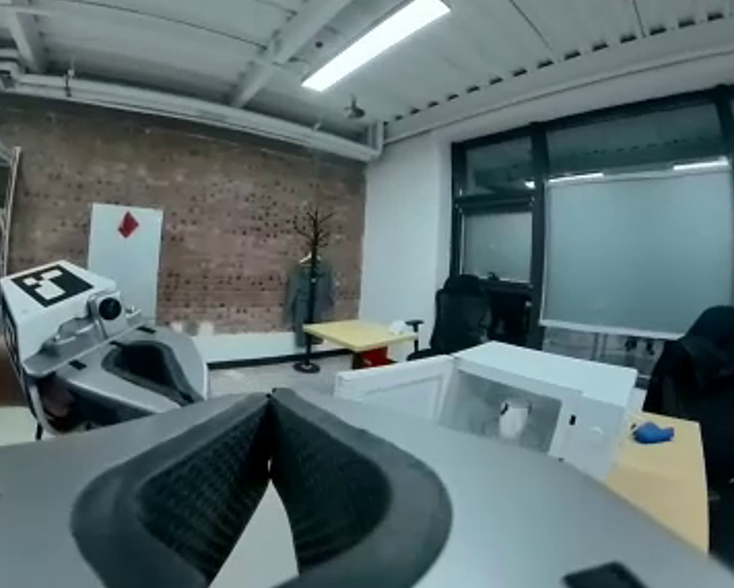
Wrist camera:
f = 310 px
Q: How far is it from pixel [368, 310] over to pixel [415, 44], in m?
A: Straight line: 3.07 metres.
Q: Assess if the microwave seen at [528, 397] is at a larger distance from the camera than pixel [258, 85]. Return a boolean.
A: False
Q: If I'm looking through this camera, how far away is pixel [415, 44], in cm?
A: The depth is 189 centimetres.
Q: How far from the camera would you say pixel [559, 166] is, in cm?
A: Somewhere near 286 centimetres.
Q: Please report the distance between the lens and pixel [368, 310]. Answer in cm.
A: I'd say 420 centimetres.
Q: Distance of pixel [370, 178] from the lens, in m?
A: About 4.09 metres.
